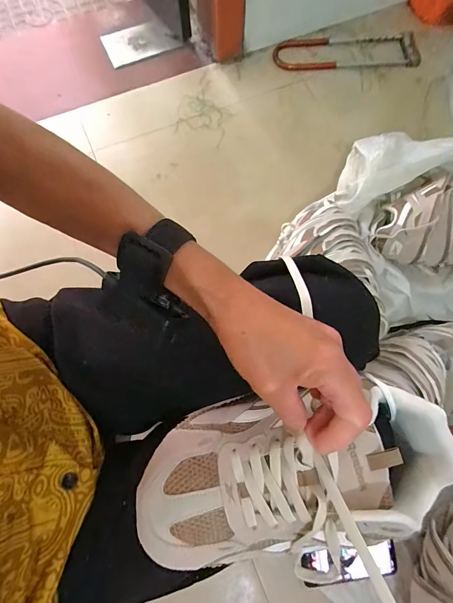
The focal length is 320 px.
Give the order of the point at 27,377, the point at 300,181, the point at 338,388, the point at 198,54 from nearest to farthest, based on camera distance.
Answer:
the point at 338,388 < the point at 27,377 < the point at 300,181 < the point at 198,54

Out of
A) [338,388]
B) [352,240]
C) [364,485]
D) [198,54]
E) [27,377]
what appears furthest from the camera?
[198,54]

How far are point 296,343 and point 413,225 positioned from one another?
0.541 meters

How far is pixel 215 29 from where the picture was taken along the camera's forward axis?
93.5cm

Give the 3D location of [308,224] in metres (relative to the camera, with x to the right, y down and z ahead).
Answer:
(0.160, -0.150, 0.632)

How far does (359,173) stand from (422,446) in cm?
60.6

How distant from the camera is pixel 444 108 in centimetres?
87.0

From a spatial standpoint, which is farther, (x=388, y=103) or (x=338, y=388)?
(x=388, y=103)

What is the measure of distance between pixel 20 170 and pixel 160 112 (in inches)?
29.91

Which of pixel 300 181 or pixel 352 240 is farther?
pixel 300 181

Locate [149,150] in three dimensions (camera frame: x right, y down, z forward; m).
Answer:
(-0.195, -0.381, 0.819)

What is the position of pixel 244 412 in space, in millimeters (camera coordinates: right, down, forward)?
(15, 98, 286)

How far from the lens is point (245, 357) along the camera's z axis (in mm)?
194

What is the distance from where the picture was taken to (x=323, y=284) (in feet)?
0.998

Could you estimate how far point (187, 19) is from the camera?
34.25 inches

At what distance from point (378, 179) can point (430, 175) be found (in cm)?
19.8

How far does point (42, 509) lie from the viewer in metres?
0.260

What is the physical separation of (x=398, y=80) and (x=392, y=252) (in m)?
0.583

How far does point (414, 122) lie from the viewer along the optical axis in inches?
33.90

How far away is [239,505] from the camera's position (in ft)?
0.791

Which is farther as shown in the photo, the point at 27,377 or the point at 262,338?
the point at 27,377

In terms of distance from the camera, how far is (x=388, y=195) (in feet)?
2.273

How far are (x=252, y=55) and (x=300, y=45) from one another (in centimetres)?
13.3
